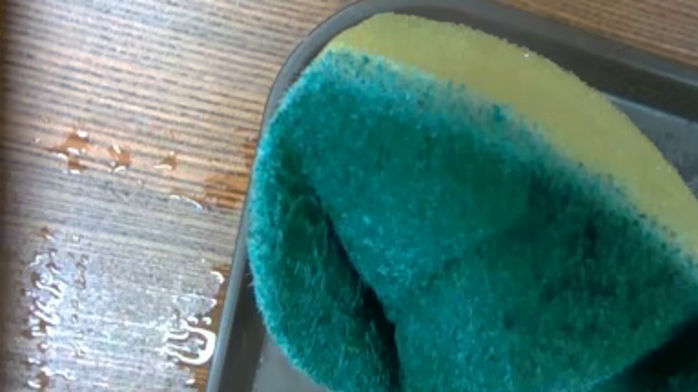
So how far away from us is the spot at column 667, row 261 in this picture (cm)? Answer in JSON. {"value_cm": 6.3}
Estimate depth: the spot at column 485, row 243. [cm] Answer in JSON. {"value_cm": 6.9}
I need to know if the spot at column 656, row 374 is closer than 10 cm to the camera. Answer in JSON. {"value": true}
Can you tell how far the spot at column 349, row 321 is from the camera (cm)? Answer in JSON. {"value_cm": 7.6}
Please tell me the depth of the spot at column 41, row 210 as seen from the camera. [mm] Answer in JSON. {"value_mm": 207}
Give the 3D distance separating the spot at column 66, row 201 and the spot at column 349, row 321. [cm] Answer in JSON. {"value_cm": 15.7}
